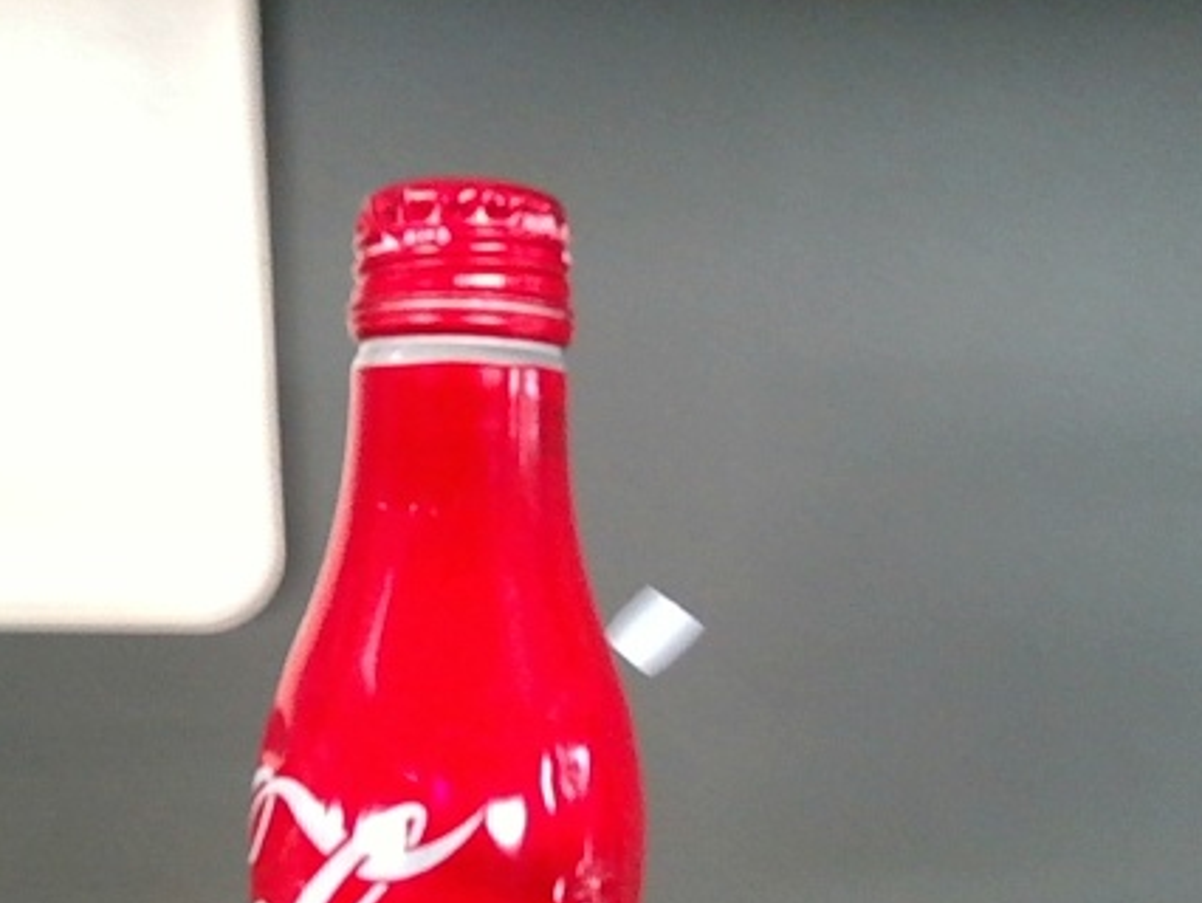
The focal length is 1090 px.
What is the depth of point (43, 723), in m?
0.43
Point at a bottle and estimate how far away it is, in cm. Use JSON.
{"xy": [447, 800], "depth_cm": 12.1}
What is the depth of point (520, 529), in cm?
12.9
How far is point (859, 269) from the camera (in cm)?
39.6
